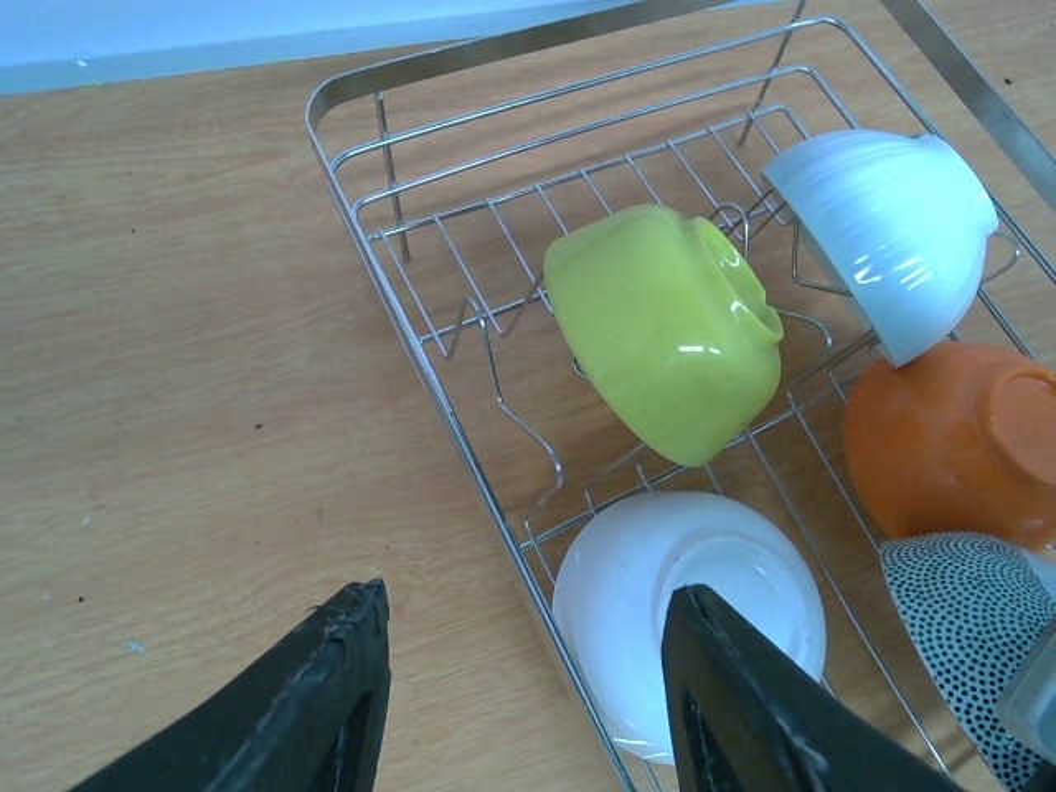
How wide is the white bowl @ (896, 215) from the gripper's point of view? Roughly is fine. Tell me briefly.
The white bowl @ (896, 215) measures 77 mm across.

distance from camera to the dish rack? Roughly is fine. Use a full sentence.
Seen from the camera, the dish rack lies at a depth of 373 mm.

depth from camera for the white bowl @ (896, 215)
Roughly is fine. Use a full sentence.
The distance from the camera to the white bowl @ (896, 215) comes out to 260 mm.

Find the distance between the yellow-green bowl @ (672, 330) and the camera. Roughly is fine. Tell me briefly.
The camera depth at the yellow-green bowl @ (672, 330) is 226 mm.

